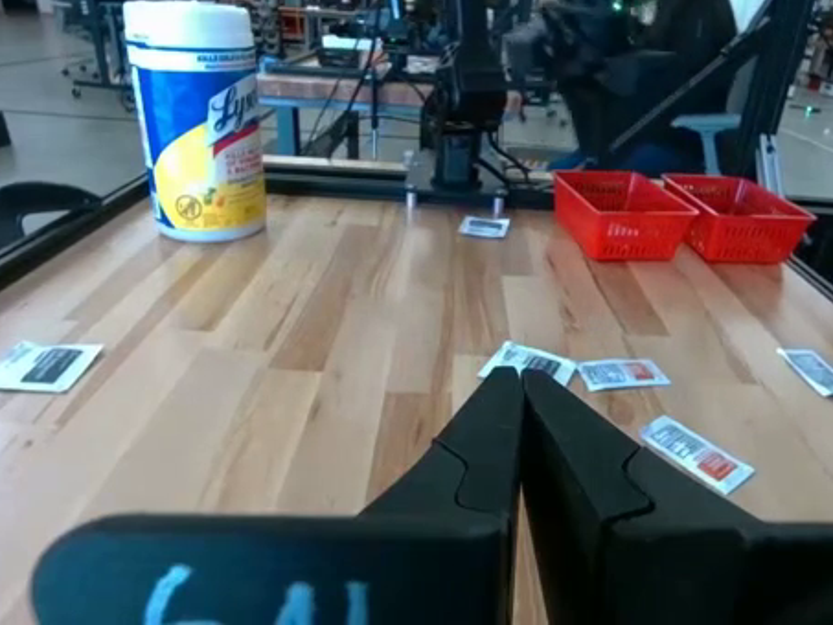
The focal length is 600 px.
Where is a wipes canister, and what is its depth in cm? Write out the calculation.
Position in the image: (188, 37)
Edge pixels: (186, 2), (206, 240)
Apparent size = √((206 − 186)² + (240 − 2)²) = 239 px
Actual size ≈ 21.0 cm
Depth = focal length × actual size / apparent size = 600 × 21.0 / 239 = 52.7 cm
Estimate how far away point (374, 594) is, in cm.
3.5
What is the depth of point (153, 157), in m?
0.553
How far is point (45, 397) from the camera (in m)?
0.361
